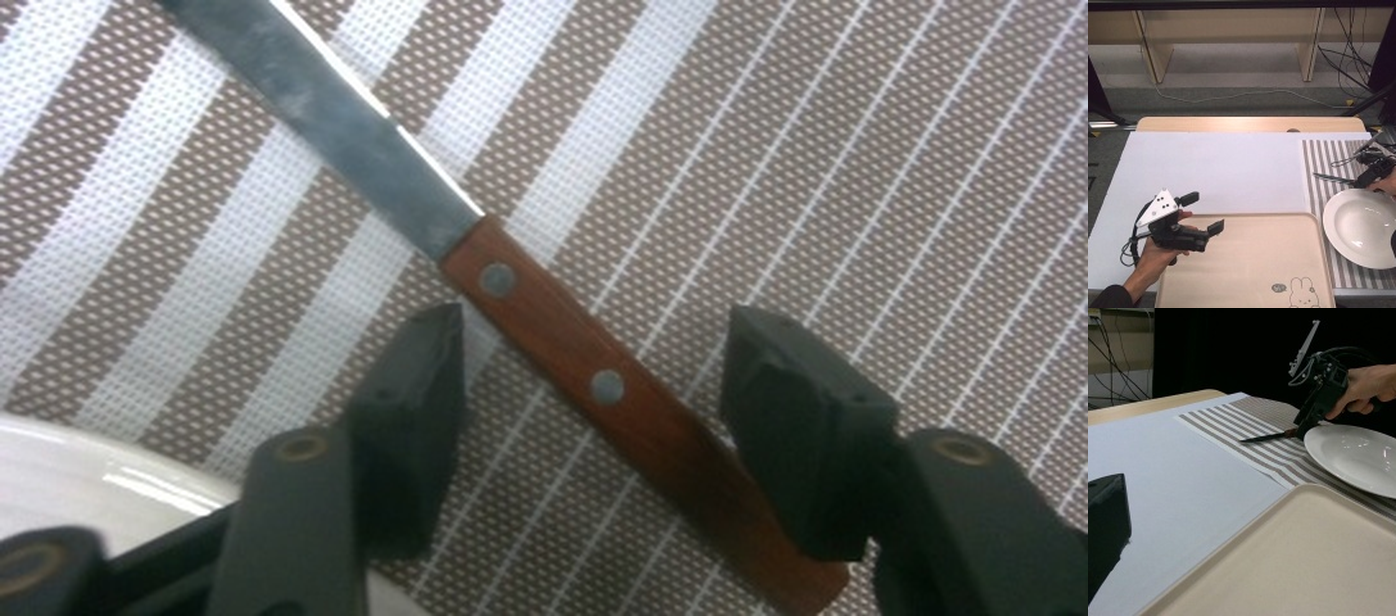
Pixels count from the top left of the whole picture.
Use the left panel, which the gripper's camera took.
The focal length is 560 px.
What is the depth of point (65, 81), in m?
0.101
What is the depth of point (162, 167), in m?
0.105
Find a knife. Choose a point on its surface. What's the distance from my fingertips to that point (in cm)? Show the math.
Where the fingertips would meet: pixel (587, 340), depth ≈ 11.2 cm
Knife: pixel (565, 347), depth ≈ 10.5 cm
Forward = object depth − fingertip depth = 10.5 − 11.2 = -0.7 cm
Right of the fingertips ≈ -0.5 cm
Down from the fingertips ≈ 0.1 cm
Straight-line distance = √(forward² + right² + down²) = √((-0.7)² + (-0.5)² + 0.1²) = 0.9 cm
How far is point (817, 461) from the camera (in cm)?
6.7
